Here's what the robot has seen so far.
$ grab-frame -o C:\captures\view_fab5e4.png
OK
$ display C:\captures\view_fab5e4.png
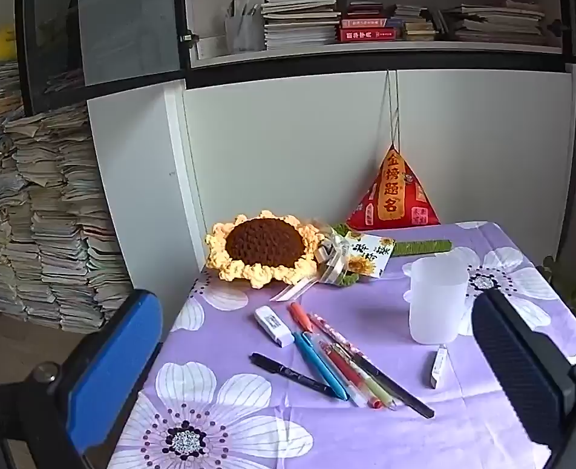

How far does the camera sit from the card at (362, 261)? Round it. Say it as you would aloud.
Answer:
Fifty-eight centimetres
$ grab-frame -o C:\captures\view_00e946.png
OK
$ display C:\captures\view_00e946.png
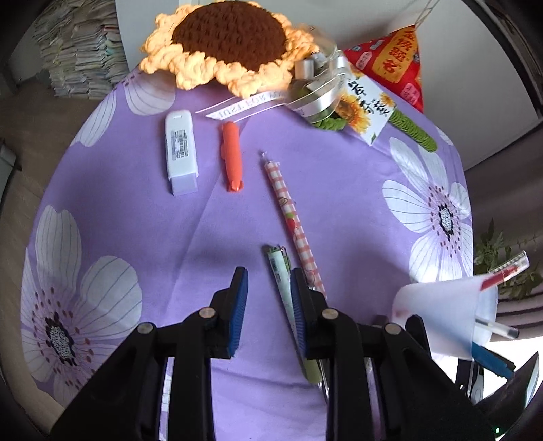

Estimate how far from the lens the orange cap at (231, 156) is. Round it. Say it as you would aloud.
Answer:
Sixteen centimetres
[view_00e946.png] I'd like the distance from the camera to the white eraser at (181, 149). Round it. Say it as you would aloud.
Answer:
Fourteen centimetres
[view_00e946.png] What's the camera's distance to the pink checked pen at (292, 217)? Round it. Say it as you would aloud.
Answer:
Sixteen centimetres
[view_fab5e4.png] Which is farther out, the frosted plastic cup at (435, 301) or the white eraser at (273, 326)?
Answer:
The white eraser
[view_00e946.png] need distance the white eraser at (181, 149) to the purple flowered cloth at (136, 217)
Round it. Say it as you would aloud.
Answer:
Six centimetres
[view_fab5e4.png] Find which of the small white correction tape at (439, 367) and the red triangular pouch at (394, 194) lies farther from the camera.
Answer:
The red triangular pouch
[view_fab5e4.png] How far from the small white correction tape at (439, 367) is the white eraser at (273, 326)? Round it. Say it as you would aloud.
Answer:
Twenty-two centimetres
